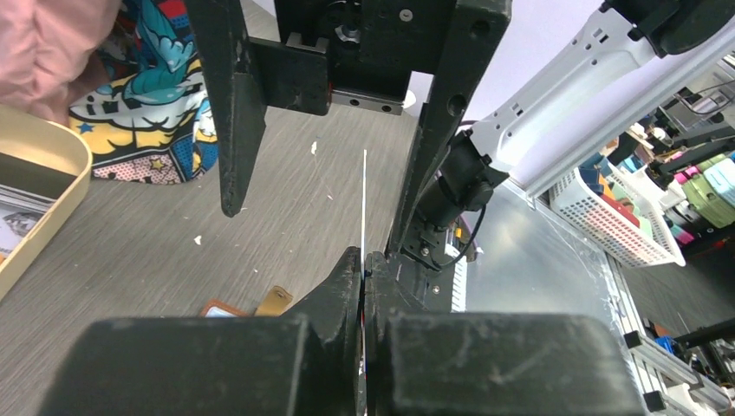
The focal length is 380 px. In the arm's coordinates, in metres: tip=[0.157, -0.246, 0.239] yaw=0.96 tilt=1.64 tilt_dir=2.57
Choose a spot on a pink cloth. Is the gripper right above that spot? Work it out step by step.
Pink cloth: pixel (55, 30)
Where the gripper would land: (222, 410)
Error right in the picture ≈ -0.210 m
Error up in the picture ≈ 0.199 m
Picture right, in the arm's axes = (cos(yaw), sin(yaw)) = (cos(0.96), sin(0.96)) = (0.574, 0.819)
Picture up, in the arm's axes = (-sin(yaw), cos(yaw)) = (-0.819, 0.574)
Move = error right × picture right + error up × picture up = -0.210 × (0.574, 0.819) + 0.199 × (-0.819, 0.574) = (-0.284, -0.058) m
New position = tip + move = (0.157, -0.246) + (-0.284, -0.058) = (-0.127, -0.304) m
Distance to move = √((-0.284)² + (-0.058)²) = 0.290 m
Lined up (within 0.02 m)? 0.290 ≥ 0.02, so no
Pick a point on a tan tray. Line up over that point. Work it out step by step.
Tan tray: pixel (39, 142)
Where the gripper would land: (222, 410)
Error right in the picture ≈ -0.213 m
Error up in the picture ≈ 0.177 m
Picture right, in the arm's axes = (cos(yaw), sin(yaw)) = (cos(0.96), sin(0.96)) = (0.574, 0.819)
Picture up, in the arm's axes = (-sin(yaw), cos(yaw)) = (-0.819, 0.574)
Move = error right × picture right + error up × picture up = -0.213 × (0.574, 0.819) + 0.177 × (-0.819, 0.574) = (-0.267, -0.073) m
New position = tip + move = (0.157, -0.246) + (-0.267, -0.073) = (-0.110, -0.319) m
Distance to move = √((-0.267)² + (-0.073)²) = 0.277 m
Already lined up (within 0.02 m)? 0.277 ≥ 0.02, so no
